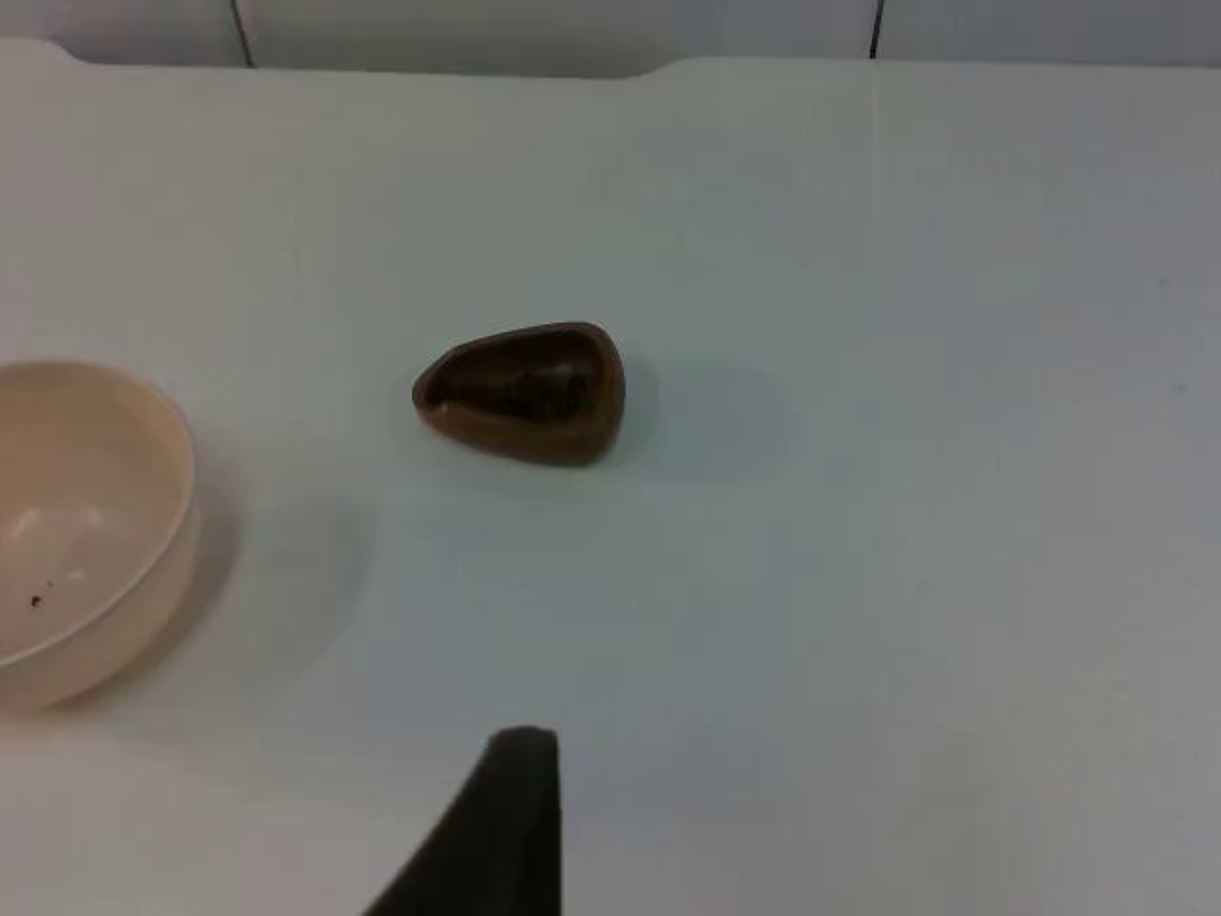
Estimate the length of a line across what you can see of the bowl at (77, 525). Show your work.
Real size ≈ 12.3 cm
Edges: (100, 367), (100, 684)
Size in pixels = 684 - 367 = 317 px
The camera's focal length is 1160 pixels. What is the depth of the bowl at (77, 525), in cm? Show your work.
Distance from the camera = focal length · real size / size in pixels = 1160 · 12.3 / 317 = 45.0 cm
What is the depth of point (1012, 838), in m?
0.396
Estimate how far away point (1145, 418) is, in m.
0.519
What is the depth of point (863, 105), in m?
0.686
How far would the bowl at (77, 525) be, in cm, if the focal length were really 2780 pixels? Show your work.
Distance from the camera = focal length · real size / size in pixels = 2780 · 12.3 / 317 = 107.9 cm
